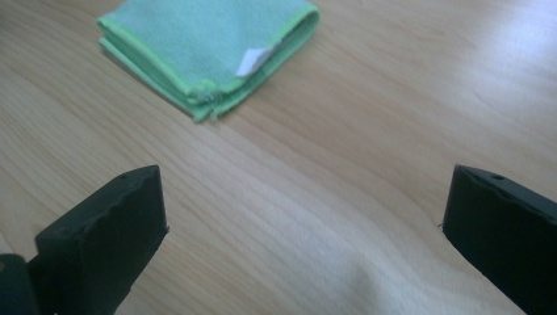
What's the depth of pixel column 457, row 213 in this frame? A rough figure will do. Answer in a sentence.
The range from the camera to pixel column 457, row 213 is 83 millimetres.
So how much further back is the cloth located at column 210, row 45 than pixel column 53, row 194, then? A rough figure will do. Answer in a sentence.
The depth of the cloth located at column 210, row 45 exceeds that of pixel column 53, row 194 by 40 millimetres.
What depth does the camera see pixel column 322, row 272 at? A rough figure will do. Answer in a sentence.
By my estimate, pixel column 322, row 272 is 139 millimetres from the camera.
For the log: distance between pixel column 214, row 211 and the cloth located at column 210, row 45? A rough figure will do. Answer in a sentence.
The straight-line distance between pixel column 214, row 211 and the cloth located at column 210, row 45 is 118 millimetres.
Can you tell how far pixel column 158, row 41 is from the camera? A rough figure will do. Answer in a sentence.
From the viewpoint of this photo, pixel column 158, row 41 is 200 millimetres away.
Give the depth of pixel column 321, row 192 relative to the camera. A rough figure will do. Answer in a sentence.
In this image, the depth of pixel column 321, row 192 is roughly 159 millimetres.
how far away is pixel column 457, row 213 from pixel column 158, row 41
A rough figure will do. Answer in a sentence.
As the crow flies, pixel column 158, row 41 to pixel column 457, row 213 is 205 millimetres.
